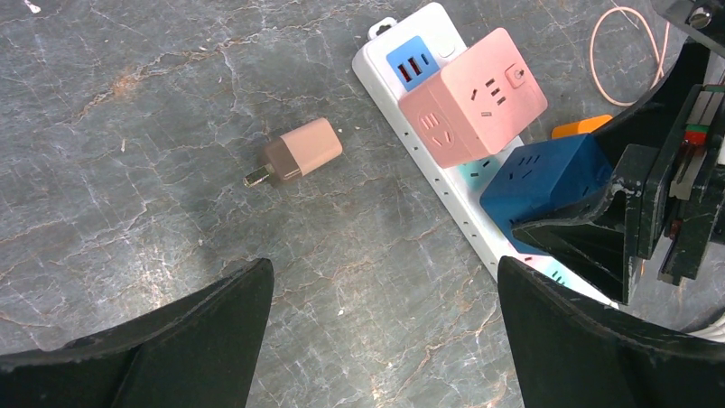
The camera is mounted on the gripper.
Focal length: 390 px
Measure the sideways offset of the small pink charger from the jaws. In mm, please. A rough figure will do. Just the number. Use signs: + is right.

56

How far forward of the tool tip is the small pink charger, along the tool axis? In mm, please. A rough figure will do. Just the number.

116

